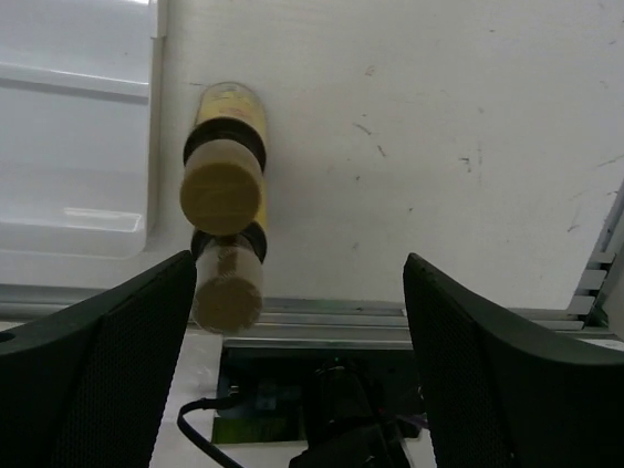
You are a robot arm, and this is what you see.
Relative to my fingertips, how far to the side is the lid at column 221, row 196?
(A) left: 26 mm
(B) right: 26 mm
A
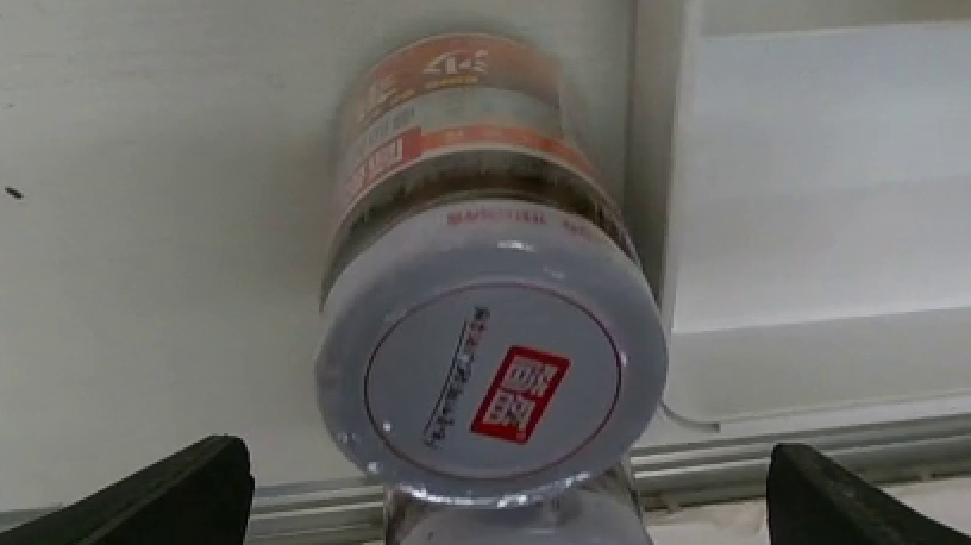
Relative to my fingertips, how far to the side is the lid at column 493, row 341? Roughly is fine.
left: 2 mm
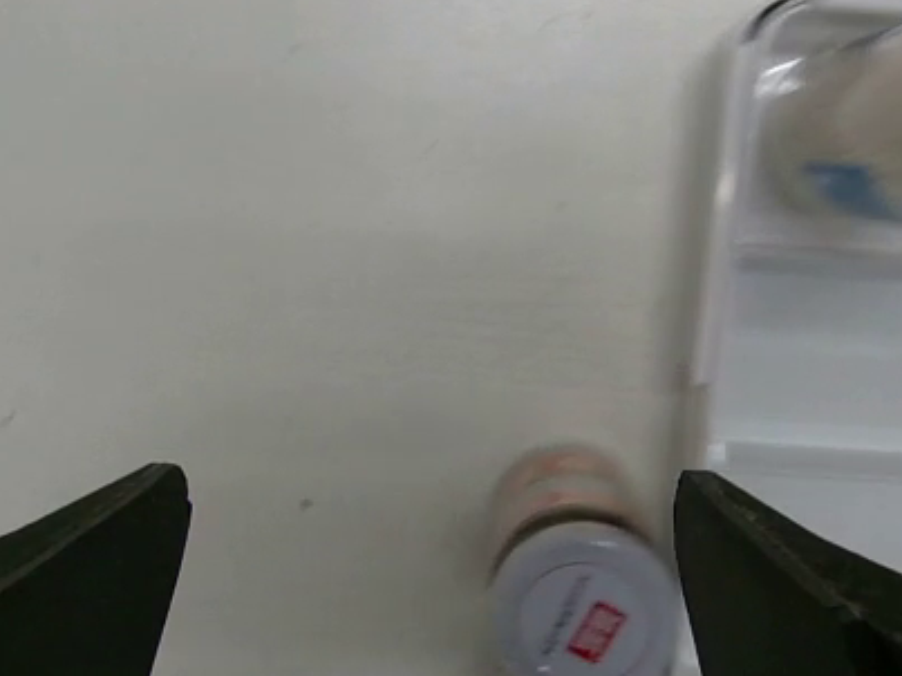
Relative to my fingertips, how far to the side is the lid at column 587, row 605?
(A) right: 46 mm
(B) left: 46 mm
A
